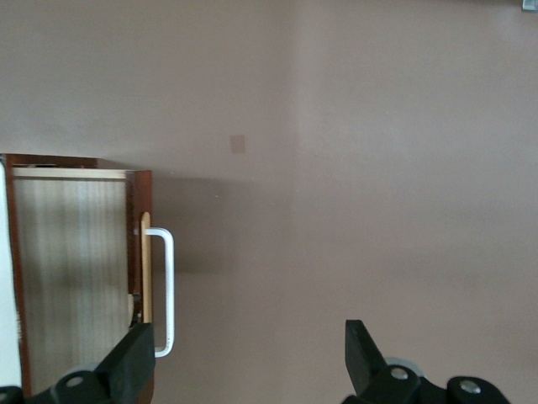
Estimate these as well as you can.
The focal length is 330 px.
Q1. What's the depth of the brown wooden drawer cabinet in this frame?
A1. roughly 40.6 centimeters

